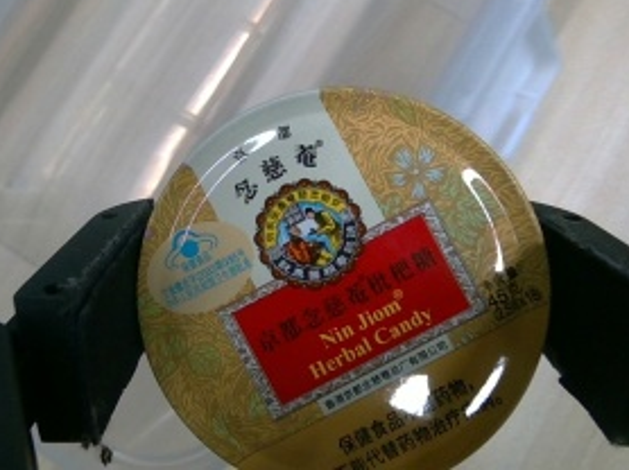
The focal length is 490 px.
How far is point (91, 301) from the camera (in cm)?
7.0
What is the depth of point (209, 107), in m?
0.24
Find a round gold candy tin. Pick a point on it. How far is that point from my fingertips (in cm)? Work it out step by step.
Where the fingertips would meet: pixel (331, 231), depth ≈ 11.4 cm
Round gold candy tin: pixel (345, 276), depth ≈ 7.8 cm
Ahead = object depth - fingertip depth = 7.8 - 11.4 = -3.6 cm
Right of the fingertips ≈ -0.1 cm
Down from the fingertips ≈ 0.5 cm
Distance = √(ahead² + right² + down²) = √((-3.6)² + (-0.1)² + 0.5²) = 3.6 cm
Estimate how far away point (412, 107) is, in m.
0.08
